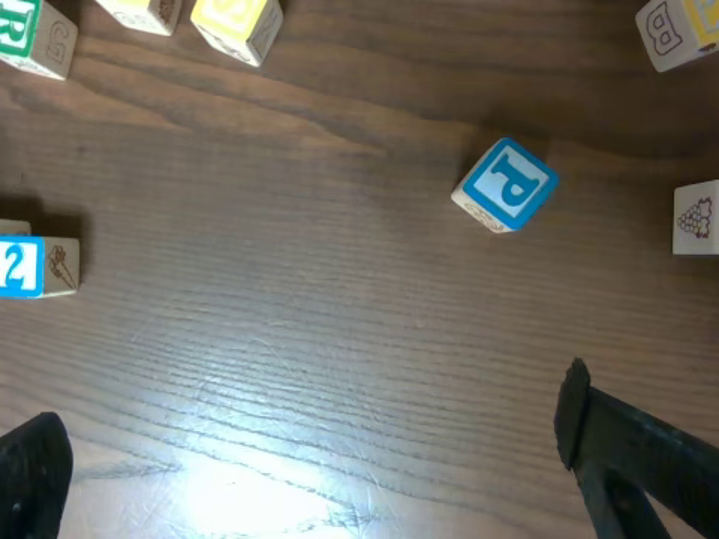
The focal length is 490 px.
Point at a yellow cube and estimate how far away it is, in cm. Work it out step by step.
Position in the image: (237, 23)
Opposite edges: (201, 33), (276, 33)
Apparent size = 276 − 201 = 75 px
True size ≈ 3.6 cm
Depth = focal length × true size ÷ apparent size = 490 × 3.6 ÷ 75 = 23.5 cm
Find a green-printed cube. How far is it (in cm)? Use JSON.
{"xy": [30, 35], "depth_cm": 23.3}
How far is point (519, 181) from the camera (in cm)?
20.4
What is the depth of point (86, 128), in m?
0.262
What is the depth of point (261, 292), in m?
0.252
